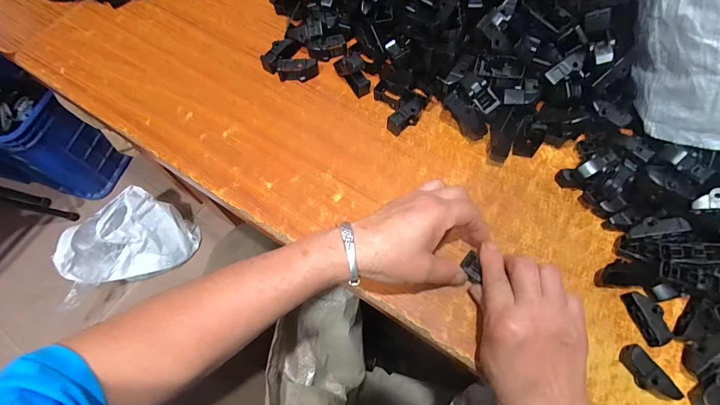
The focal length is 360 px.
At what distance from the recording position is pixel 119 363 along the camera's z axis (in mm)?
238

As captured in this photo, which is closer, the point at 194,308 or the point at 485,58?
the point at 194,308

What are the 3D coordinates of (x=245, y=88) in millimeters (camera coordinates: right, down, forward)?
(-147, -146, 463)

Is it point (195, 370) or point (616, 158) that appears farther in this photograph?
point (616, 158)

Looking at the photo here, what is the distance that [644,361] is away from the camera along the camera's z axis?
298mm

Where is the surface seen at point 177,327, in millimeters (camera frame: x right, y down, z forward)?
(-128, 88, 252)

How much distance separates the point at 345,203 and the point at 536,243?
0.20m

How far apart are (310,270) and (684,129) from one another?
372mm

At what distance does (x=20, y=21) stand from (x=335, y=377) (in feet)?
2.30

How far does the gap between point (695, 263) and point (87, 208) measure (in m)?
1.34

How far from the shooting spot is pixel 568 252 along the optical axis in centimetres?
35.5

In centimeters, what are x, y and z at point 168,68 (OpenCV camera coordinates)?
(-25.5, -17.8, 47.9)

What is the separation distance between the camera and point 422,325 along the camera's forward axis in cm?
33.2

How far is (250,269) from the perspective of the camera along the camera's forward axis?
0.929 ft

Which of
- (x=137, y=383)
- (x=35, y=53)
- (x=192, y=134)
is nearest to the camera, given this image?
(x=137, y=383)

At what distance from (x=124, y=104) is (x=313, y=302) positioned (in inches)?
13.64

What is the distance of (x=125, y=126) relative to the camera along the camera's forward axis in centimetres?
44.1

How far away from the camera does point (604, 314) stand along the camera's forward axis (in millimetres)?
330

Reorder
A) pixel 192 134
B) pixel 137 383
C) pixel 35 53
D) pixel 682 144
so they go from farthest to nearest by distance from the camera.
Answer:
1. pixel 35 53
2. pixel 192 134
3. pixel 682 144
4. pixel 137 383

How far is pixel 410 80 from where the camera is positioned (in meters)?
0.43

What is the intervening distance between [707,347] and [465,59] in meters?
0.35

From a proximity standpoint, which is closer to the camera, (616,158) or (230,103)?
(616,158)

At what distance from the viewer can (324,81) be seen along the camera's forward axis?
46.3cm
